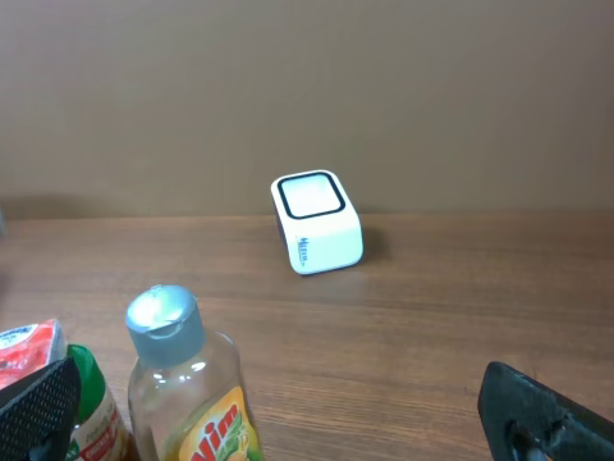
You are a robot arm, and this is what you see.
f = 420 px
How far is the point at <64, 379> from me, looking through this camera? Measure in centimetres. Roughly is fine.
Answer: 9 cm
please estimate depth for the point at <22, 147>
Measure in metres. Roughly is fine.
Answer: 0.72 m
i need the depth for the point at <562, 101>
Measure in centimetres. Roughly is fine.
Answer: 52 cm
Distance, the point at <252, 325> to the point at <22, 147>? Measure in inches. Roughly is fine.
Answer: 24 in
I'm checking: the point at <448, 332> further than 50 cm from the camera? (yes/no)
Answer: no
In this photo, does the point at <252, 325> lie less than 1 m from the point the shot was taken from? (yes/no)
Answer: yes
